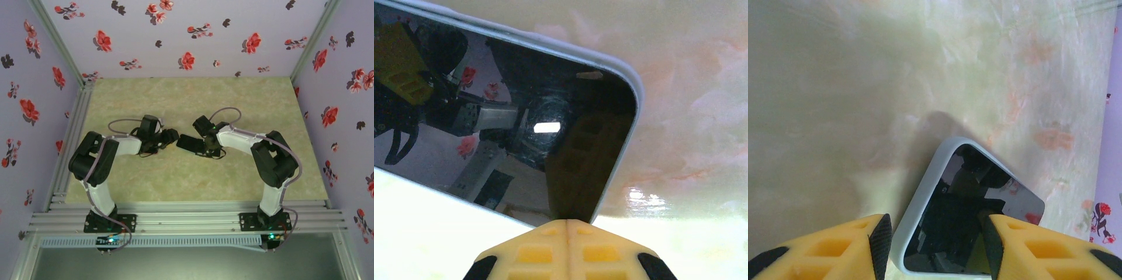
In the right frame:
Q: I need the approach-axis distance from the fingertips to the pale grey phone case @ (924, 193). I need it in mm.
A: Roughly 17 millimetres ahead of the tips.
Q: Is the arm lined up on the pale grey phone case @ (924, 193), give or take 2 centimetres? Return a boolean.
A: True
